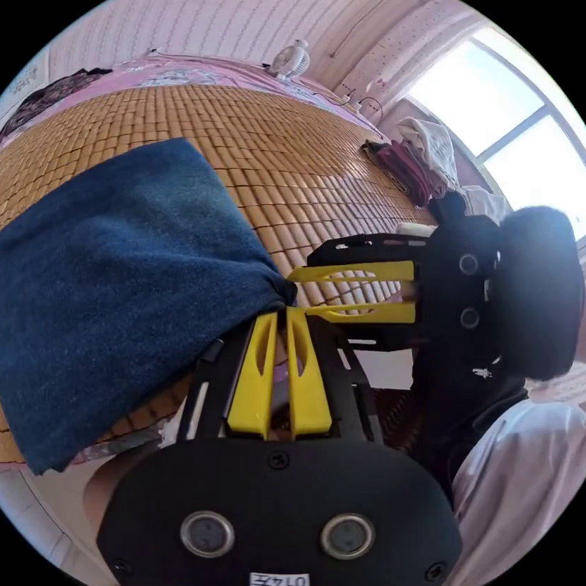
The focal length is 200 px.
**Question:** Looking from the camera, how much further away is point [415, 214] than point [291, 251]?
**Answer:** 30.1 cm

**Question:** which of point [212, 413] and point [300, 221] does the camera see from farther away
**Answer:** point [300, 221]

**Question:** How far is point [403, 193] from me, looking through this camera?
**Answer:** 56.2 cm

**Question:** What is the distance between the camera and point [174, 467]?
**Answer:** 3.6 cm

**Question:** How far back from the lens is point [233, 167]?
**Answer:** 25.4 cm

